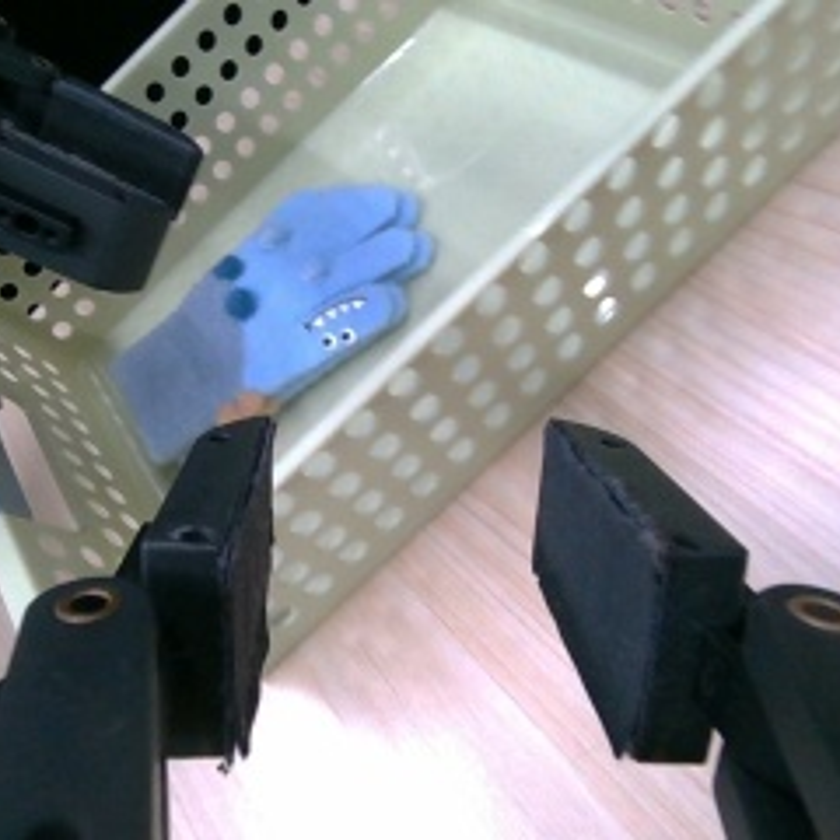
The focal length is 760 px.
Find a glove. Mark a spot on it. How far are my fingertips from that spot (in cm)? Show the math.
Where the fingertips would meet: at (391, 464), depth ≈ 11.2 cm
Glove: at (292, 316), depth ≈ 28.9 cm
Forward = object depth - fingertip depth = 28.9 - 11.2 = 17.7 cm
Right of the fingertips ≈ -2.4 cm
Down from the fingertips ≈ -4.5 cm
Total distance = √(forward² + right² + down²) = √(17.7² + (-2.4)² + (-4.5)²) = 18.4 cm
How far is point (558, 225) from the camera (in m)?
0.186
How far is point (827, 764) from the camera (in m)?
0.051
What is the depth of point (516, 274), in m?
0.189
